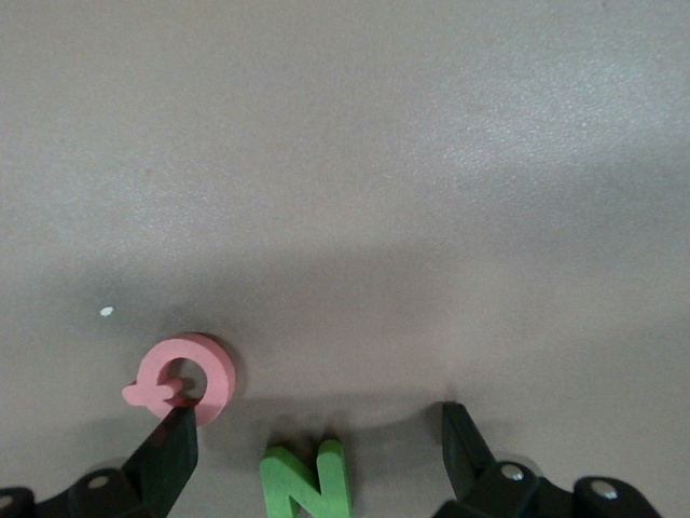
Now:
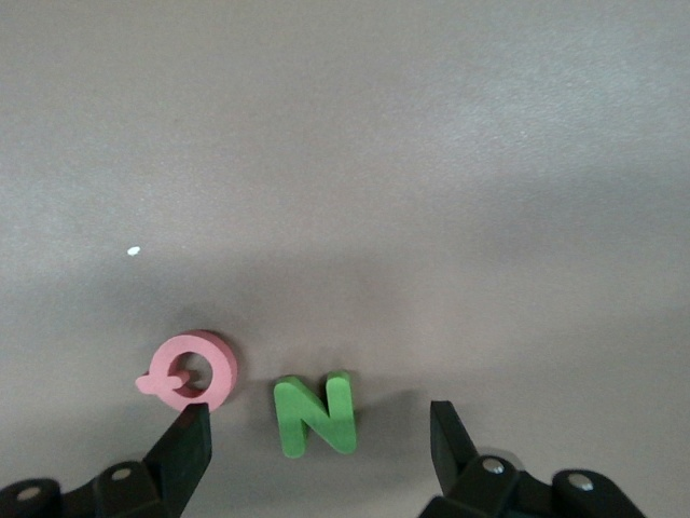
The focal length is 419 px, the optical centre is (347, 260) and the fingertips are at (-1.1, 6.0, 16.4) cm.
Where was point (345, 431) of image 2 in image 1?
[338, 506]
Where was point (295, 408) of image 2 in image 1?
[283, 484]
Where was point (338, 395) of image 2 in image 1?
[330, 471]
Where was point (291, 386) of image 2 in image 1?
[278, 462]
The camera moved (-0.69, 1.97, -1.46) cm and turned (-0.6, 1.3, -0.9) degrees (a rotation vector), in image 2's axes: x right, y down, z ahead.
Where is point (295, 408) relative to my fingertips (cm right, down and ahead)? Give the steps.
Same point in image 1: (283, 484)
Lens distortion: small
With the camera's turn undone = (283, 484) rotated by (0.6, -1.3, 0.9) degrees = (270, 478)
Shift in y = 478 - 408 = 70 px
Pixels from centre = 478 - 260 = 218 px
Depth = (focal length * move down - pixels from centre * move ahead) / shift = (419 * 1.97 - 218 * (-1.46)) / 70 = (825.43 - (-318.28)) / 70 = 1143.71 / 70 = 16.3 cm
Right of the camera = (x - centre x) * depth / focal length = (295 - 347) * 16.3 / 419 = -2.0 cm
Down from the camera = (y - centre y) * depth / focal length = (408 - 260) * 16.3 / 419 = 5.8 cm
Offset = (right, down, depth) - fingertips = (-2.0, 5.8, 16.3) - (-1.1, 6.0, 16.4) = (-0.9, -0.2, -0.1) cm
Would closing now pinch that exact spot? yes
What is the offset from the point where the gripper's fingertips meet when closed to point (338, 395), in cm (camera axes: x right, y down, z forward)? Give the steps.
Same point in image 1: (330, 471)
Lens distortion: small
With the camera's turn undone = (330, 471) rotated by (0.6, -1.3, 0.9) degrees = (317, 465)
Shift in y = 465 - 395 = 70 px
Pixels from centre = 465 - 260 = 205 px
Depth = (focal length * move down - pixels from centre * move ahead) / shift = (419 * 1.97 - 205 * (-1.46)) / 70 = (825.43 - (-299.3)) / 70 = 1124.73 / 70 = 16.1 cm
Right of the camera = (x - centre x) * depth / focal length = (338 - 347) * 16.1 / 419 = -0.3 cm
Down from the camera = (y - centre y) * depth / focal length = (395 - 260) * 16.1 / 419 = 5.2 cm
Offset = (right, down, depth) - fingertips = (-0.3, 5.2, 16.1) - (-1.1, 6.0, 16.4) = (0.8, -0.8, -0.3) cm
Would closing now pinch that exact spot? yes
